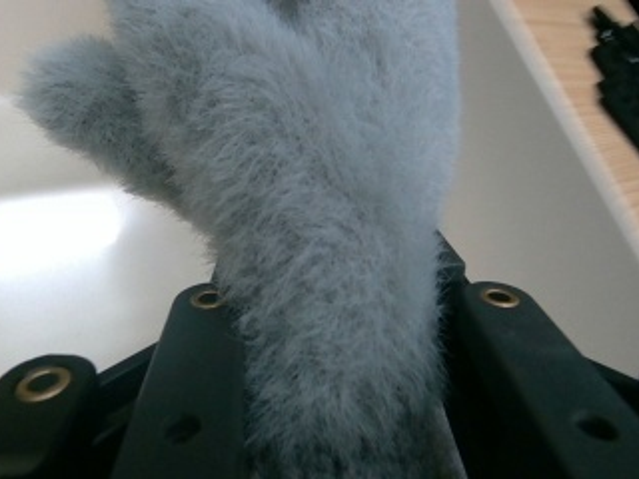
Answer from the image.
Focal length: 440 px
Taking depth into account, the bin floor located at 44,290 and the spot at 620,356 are 38.0cm apart.
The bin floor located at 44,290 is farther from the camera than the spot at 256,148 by 11.5cm.
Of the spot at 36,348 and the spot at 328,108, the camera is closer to the spot at 328,108.
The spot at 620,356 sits 33.0cm from the camera.
